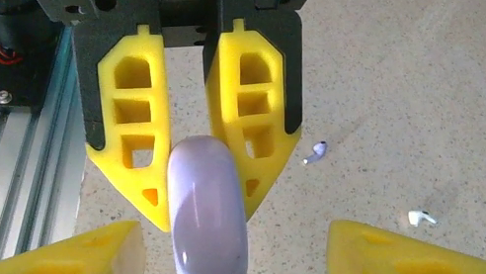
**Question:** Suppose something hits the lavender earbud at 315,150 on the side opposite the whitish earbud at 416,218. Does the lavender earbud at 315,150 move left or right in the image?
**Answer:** right

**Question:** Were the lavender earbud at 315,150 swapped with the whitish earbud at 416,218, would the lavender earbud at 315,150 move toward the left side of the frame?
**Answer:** no

